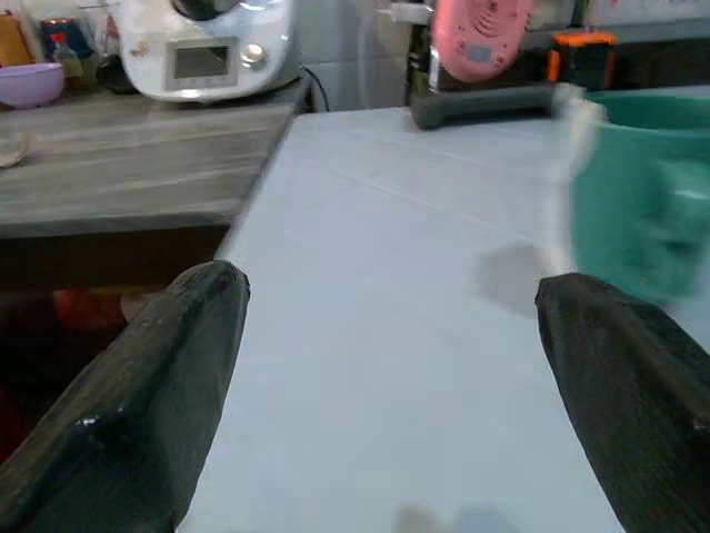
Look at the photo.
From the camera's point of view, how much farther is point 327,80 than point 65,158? 442 mm
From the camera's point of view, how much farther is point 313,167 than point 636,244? 263 mm
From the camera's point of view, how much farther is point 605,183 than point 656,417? 139 mm
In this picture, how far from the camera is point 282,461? 178 mm
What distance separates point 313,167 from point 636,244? 325 mm
